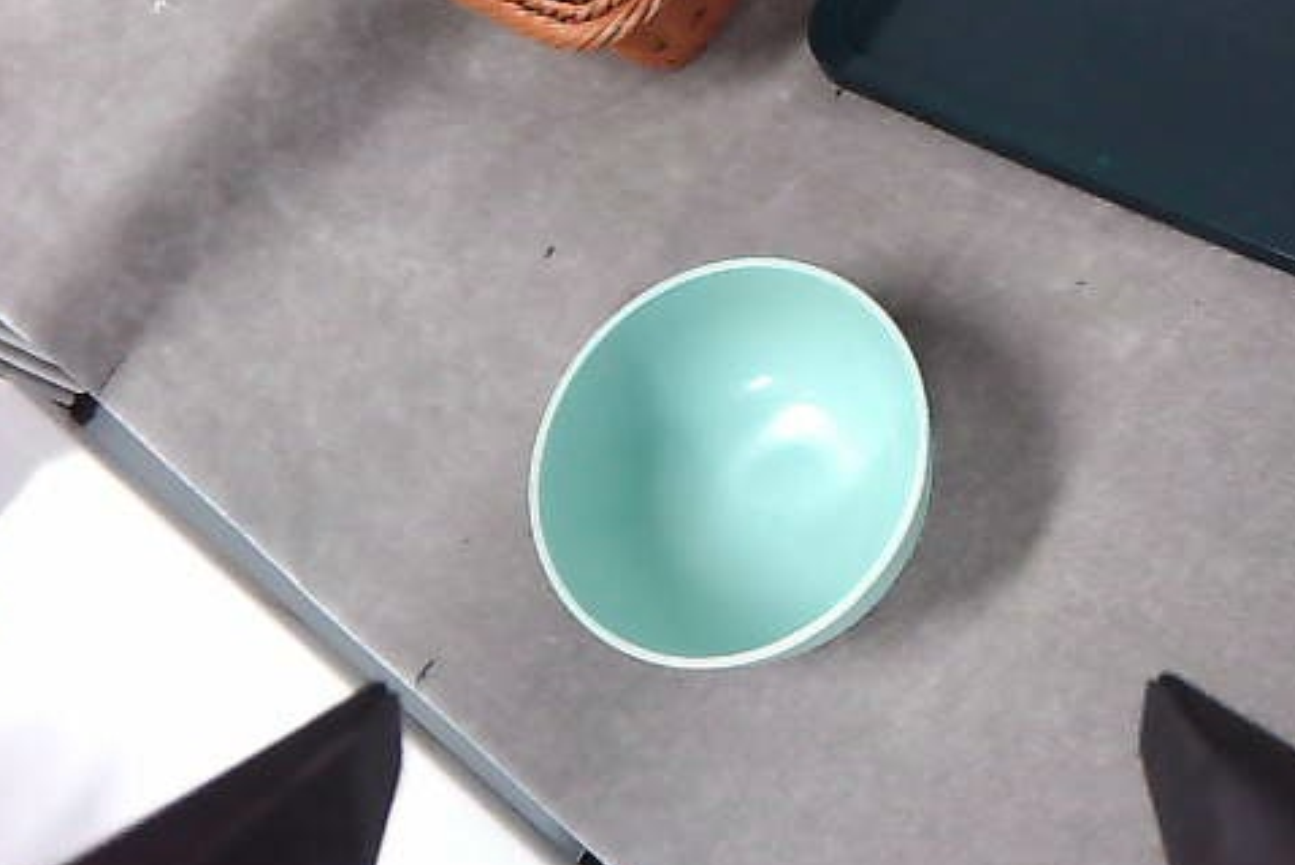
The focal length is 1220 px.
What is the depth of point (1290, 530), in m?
0.328
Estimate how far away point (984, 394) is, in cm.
37.5
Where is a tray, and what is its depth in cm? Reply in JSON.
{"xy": [1236, 23], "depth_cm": 38.2}
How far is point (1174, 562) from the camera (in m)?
0.336
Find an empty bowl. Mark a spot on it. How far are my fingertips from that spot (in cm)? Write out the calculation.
Where the fingertips would meet: at (781, 718), depth ≈ 12.3 cm
Empty bowl: at (732, 462), depth ≈ 39.5 cm
Ahead = object depth - fingertip depth = 39.5 - 12.3 = 27.2 cm
Right of the fingertips ≈ -1.4 cm
Down from the fingertips ≈ -1.8 cm
Distance = √(ahead² + right² + down²) = √(27.2² + (-1.4)² + (-1.8)²) = 27.3 cm
